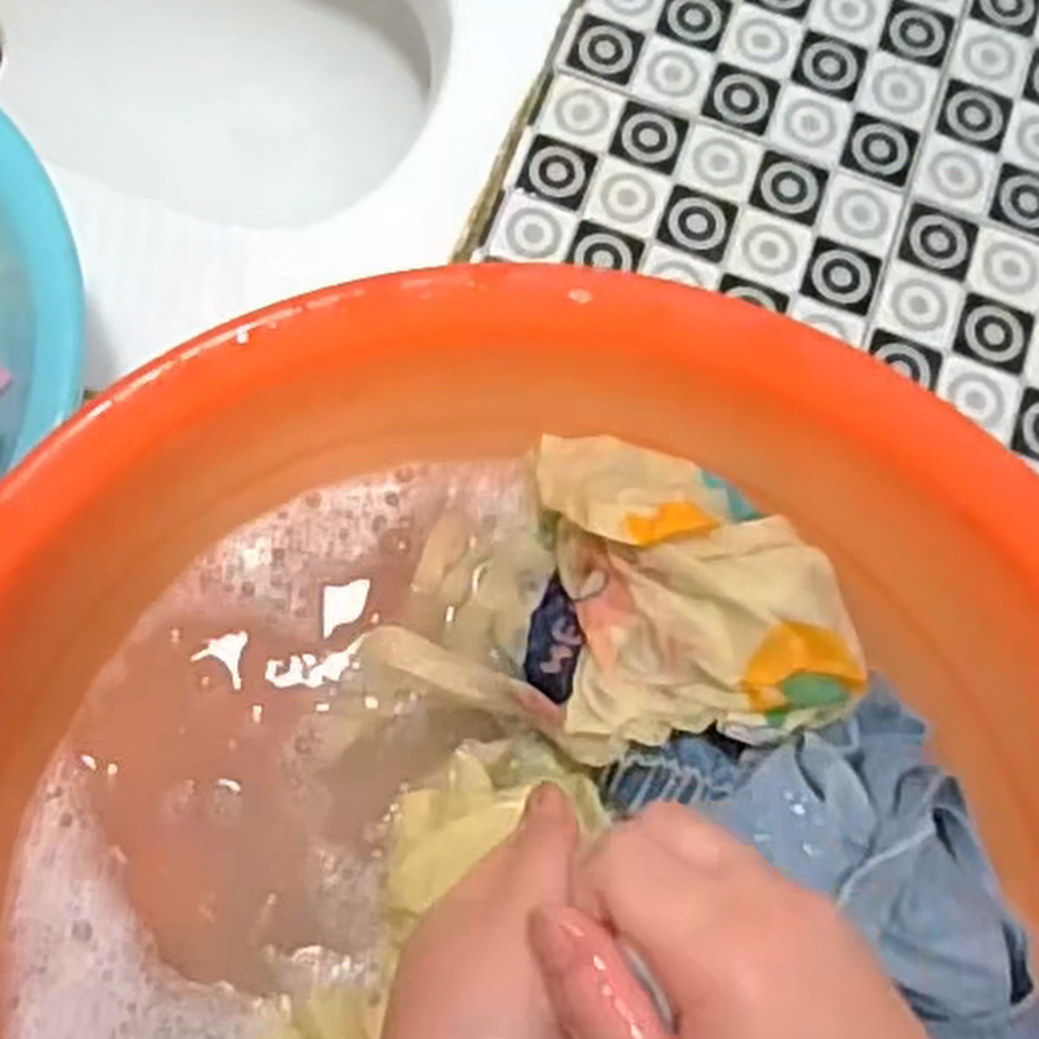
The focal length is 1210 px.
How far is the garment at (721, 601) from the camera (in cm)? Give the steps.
Edge pixels: (573, 670), (867, 670)
Physical size ≈ 11.3 cm
Size in the image = 867 - 573 = 294 px
Distance from the camera = focal length · physical size / size in the image = 1210 · 11.3 / 294 = 46.5 cm
